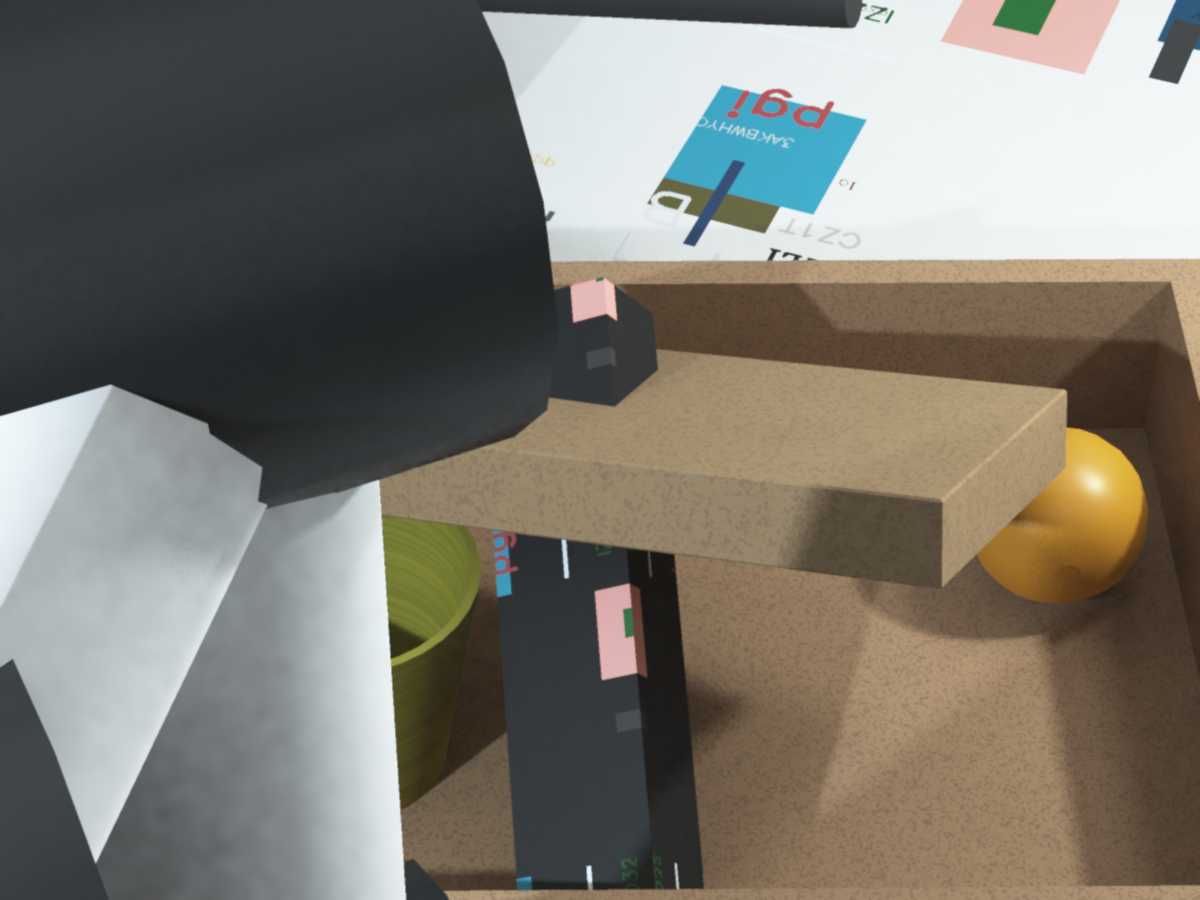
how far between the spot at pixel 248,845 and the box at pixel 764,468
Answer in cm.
Approximately 31.9 cm

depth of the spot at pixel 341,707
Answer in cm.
Approximately 57.1 cm

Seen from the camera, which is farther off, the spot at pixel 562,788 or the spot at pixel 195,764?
The spot at pixel 562,788

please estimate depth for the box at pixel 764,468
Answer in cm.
Approximately 86.6 cm

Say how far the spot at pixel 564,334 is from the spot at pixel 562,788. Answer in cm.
Approximately 14.8 cm

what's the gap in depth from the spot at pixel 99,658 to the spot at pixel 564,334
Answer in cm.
Approximately 47.6 cm

